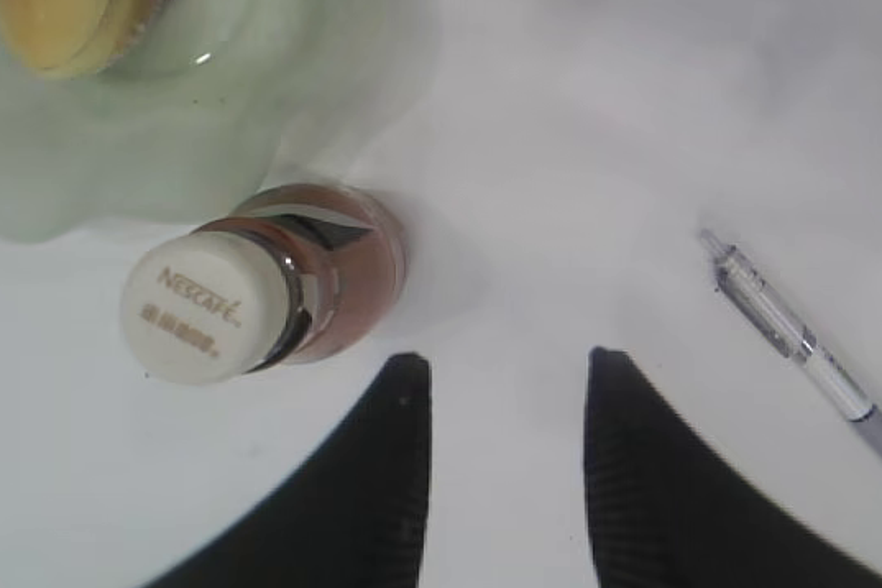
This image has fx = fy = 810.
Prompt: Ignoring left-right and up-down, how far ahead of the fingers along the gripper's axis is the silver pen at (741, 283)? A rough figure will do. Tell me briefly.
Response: Around 0.19 m to go.

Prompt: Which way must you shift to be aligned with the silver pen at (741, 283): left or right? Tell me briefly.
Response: Confirmed: right.

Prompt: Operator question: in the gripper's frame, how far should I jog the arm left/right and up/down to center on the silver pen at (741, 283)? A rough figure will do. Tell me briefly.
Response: Shift 0.10 m right and 0.08 m down.

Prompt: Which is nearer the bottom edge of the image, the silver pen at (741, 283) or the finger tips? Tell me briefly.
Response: The finger tips are nearer the bottom of the image than the silver pen at (741, 283).

